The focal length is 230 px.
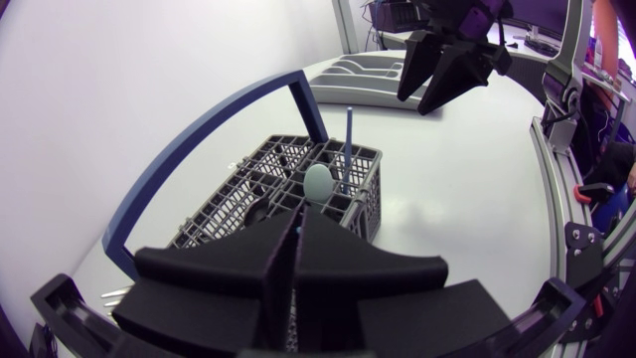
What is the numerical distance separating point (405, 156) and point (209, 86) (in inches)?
25.02

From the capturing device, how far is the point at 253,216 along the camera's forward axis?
18.5 centimetres

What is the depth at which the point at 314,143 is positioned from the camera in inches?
9.68

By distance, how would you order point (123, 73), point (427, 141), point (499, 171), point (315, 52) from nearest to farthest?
point (499, 171), point (427, 141), point (123, 73), point (315, 52)

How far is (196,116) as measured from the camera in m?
0.658

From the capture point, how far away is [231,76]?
0.731 metres

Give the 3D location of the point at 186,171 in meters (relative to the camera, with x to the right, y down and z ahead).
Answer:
(-0.315, 0.024, 0.521)

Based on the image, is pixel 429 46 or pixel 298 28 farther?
pixel 298 28

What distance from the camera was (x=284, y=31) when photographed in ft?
2.903

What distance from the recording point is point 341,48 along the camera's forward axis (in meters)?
1.280

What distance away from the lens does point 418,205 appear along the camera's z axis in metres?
0.288

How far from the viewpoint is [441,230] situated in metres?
0.248

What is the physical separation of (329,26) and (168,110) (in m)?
1.005

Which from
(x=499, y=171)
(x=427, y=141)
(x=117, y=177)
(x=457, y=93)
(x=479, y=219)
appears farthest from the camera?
(x=117, y=177)

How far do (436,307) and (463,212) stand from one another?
295 mm

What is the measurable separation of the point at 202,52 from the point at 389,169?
2.173ft

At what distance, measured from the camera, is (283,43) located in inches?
35.43

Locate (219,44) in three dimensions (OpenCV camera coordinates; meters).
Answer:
(-0.308, -0.407, 0.657)

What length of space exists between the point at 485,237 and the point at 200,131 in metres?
0.331

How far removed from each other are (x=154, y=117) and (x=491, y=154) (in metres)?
0.822

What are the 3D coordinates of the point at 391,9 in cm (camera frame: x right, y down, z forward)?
(48.0, -89.2, 103.1)

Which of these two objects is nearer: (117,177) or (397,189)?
(397,189)
